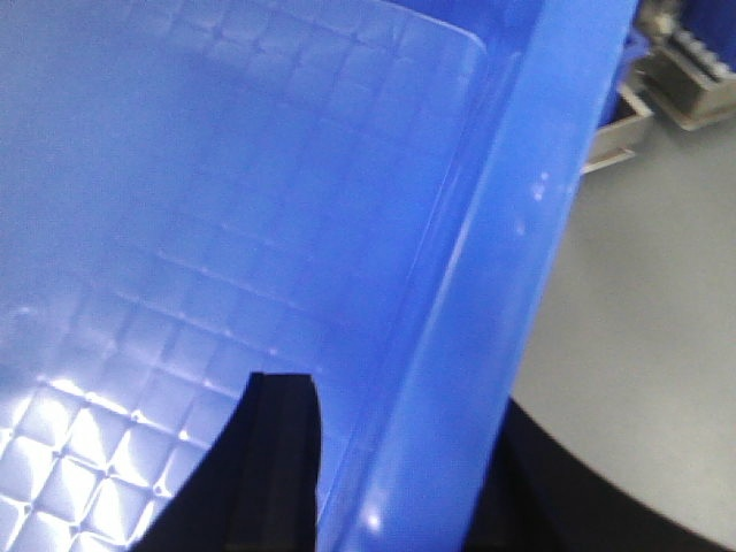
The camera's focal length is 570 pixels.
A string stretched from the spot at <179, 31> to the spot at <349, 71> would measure 9 cm.
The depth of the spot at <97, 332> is 24 cm.
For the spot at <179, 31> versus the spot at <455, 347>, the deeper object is the spot at <179, 31>.
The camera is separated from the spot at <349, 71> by 27 cm.
